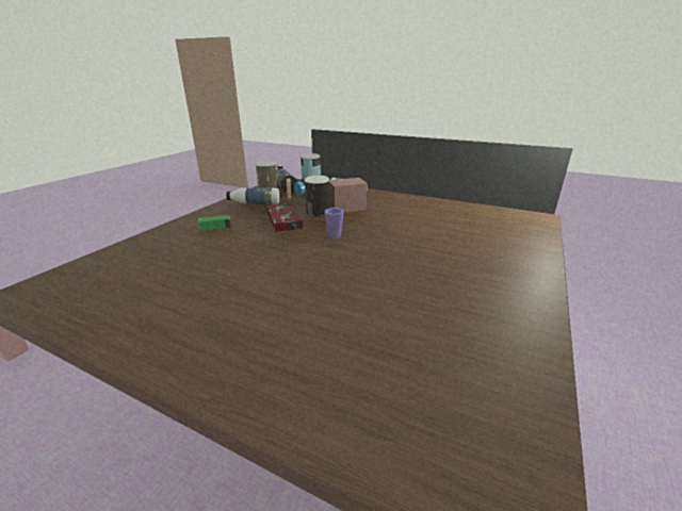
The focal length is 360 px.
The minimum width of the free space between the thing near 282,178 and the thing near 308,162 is 40 millimetres.
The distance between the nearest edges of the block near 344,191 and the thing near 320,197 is 12 millimetres.
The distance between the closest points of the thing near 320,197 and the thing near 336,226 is 123 millimetres.
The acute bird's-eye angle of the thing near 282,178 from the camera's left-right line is 66°.
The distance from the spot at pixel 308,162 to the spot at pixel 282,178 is 122 millimetres.
